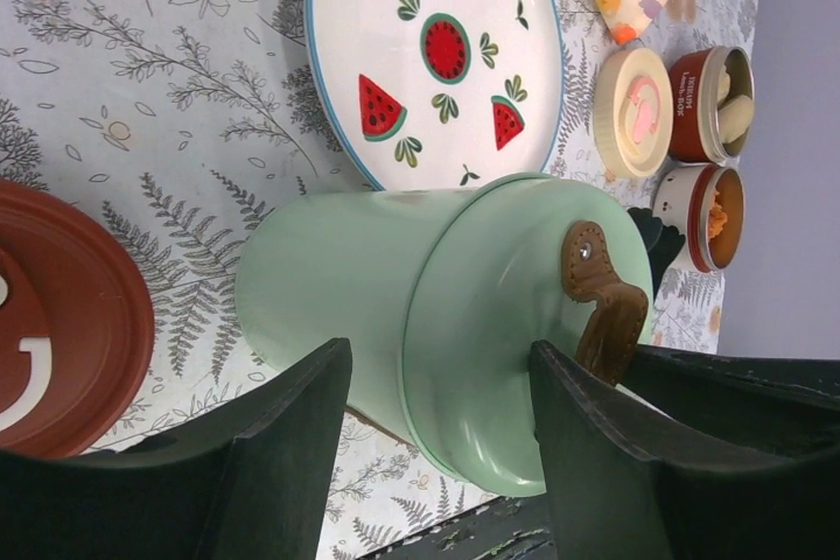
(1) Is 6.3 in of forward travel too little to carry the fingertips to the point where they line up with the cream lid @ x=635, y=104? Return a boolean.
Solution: true
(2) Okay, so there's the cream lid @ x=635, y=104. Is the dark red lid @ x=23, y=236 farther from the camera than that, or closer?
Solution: closer
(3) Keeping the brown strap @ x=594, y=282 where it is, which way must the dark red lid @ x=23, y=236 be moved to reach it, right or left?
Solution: right
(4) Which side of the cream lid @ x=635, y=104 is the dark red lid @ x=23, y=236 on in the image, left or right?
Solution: left
